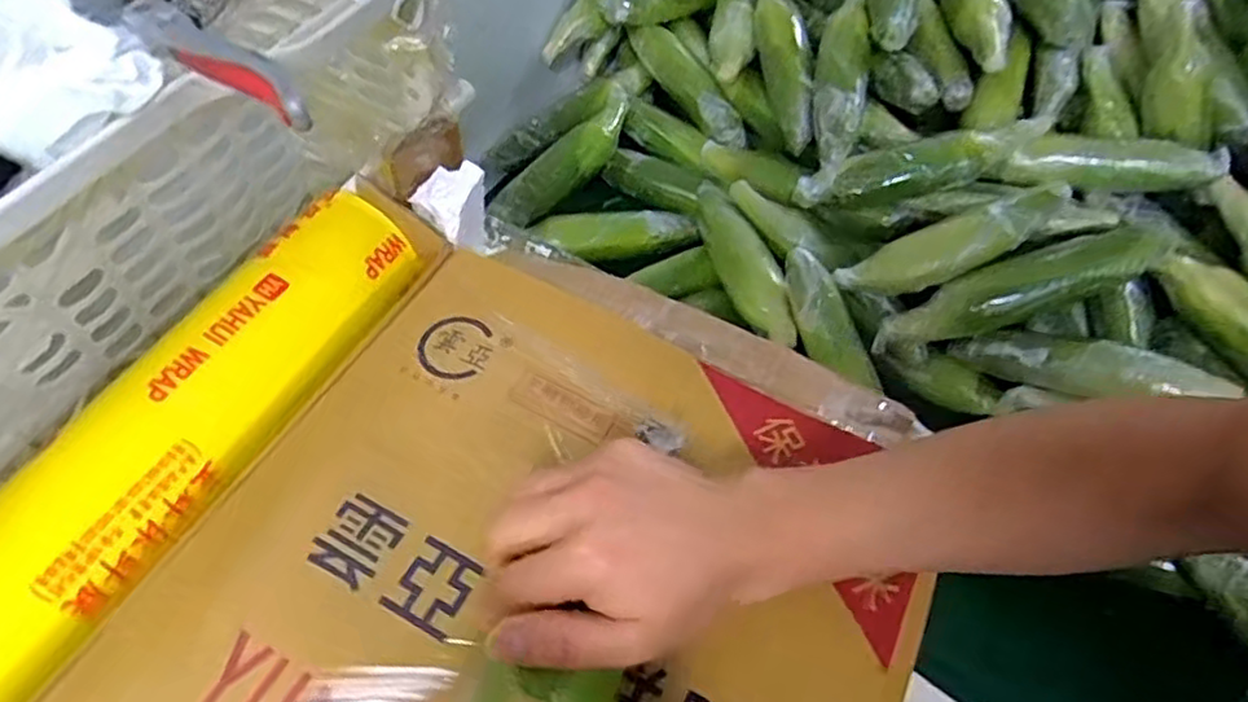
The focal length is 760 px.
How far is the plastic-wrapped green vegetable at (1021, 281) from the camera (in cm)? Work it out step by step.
Endpoints: (873, 340), (1171, 241)
Physical size ≈ 29.4 cm
Size in pixels = sqrt((1171 - 873)^2 + (340 - 241)^2) = 314 px
Distance from the camera = focal length * physical size / size in pixels = 760 * 29.4 / 314 = 71.2 cm
